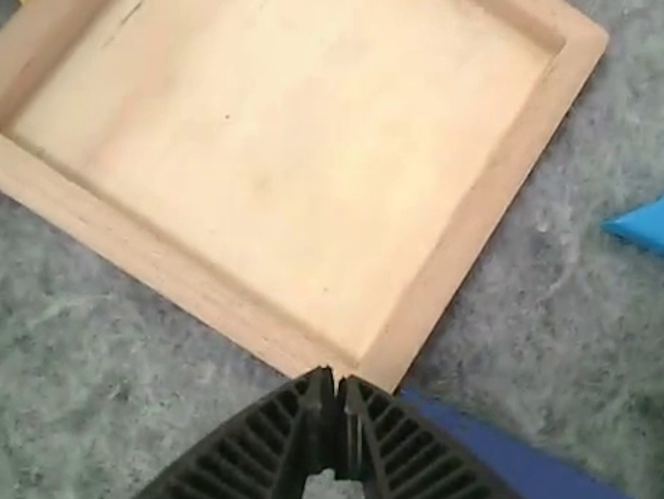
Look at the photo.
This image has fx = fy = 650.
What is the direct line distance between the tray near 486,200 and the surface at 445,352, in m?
Straight line: 0.040 metres.

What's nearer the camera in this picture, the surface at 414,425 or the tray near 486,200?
Should be the surface at 414,425.

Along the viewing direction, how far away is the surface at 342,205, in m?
I'd estimate 0.166 metres.

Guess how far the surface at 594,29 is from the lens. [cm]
I'd say 17.6 centimetres.

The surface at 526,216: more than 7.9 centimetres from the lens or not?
Yes.

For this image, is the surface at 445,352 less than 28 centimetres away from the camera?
Yes.

